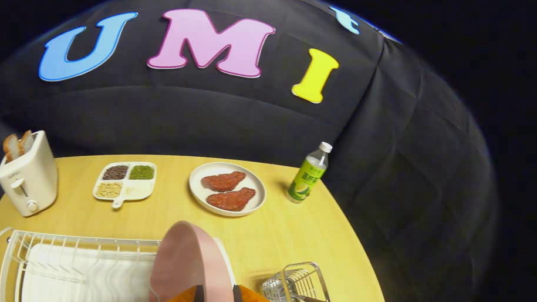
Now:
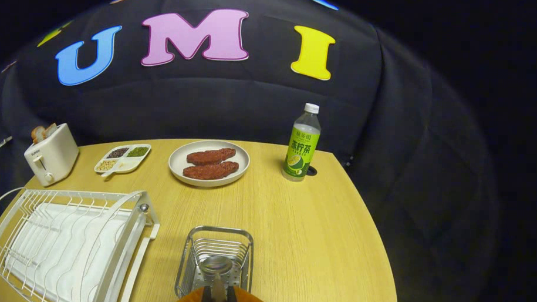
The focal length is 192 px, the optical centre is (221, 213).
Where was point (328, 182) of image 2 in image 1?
[319, 201]
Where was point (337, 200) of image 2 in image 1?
[329, 217]
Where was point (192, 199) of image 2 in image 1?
[227, 229]
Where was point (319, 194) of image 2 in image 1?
[316, 213]
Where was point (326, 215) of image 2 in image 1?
[326, 231]
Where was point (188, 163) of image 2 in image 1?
[206, 189]
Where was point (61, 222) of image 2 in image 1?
[84, 270]
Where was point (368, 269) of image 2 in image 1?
[359, 266]
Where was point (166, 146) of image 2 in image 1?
[170, 165]
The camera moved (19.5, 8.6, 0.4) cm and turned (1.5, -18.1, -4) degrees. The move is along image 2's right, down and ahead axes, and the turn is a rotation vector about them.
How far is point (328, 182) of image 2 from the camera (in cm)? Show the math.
In image 1: (319, 201)
Lens distortion: too large to triangulate
Depth ≈ 42.1 cm
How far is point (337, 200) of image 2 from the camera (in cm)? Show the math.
In image 1: (329, 217)
Lens distortion: too large to triangulate
Depth ≈ 37.6 cm
